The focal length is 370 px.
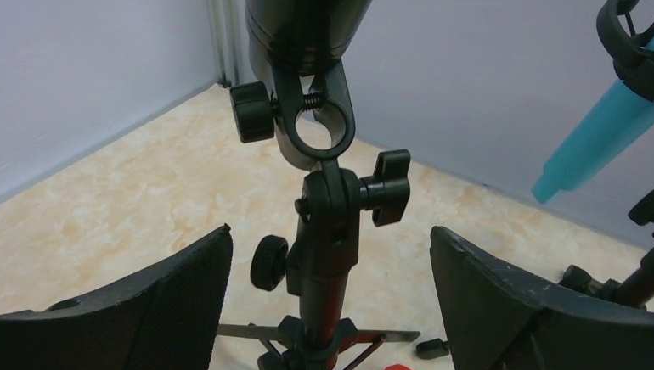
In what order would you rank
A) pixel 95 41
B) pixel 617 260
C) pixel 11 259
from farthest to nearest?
pixel 95 41 → pixel 617 260 → pixel 11 259

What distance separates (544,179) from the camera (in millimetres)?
303

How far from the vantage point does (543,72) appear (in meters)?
0.38

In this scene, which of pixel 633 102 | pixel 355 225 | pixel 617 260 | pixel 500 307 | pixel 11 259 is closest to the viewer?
pixel 500 307

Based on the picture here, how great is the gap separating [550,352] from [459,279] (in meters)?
0.05

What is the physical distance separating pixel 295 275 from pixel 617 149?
23.9 centimetres

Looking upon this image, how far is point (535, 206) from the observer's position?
400 millimetres

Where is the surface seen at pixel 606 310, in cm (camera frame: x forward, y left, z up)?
(6.5, -5.1, -2.3)

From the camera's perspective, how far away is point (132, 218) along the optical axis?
35.0 centimetres

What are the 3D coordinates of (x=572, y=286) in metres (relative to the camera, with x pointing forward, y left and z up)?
(0.230, -0.157, -0.065)

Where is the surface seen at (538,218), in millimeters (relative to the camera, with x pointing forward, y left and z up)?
(386, -226, -36)

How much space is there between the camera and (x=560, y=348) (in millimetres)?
64

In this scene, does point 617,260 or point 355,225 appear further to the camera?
point 617,260

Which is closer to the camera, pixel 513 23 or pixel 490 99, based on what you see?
pixel 513 23

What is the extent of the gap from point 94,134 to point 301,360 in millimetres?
405

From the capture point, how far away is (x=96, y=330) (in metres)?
0.06

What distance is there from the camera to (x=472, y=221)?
37.5 centimetres

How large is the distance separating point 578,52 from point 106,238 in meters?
0.48

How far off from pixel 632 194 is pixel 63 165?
631 mm

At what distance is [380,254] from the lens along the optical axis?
0.34 m

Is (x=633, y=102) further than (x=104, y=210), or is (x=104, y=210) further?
(x=104, y=210)

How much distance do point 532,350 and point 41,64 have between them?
1.534 ft

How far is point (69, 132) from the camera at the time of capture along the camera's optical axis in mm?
417
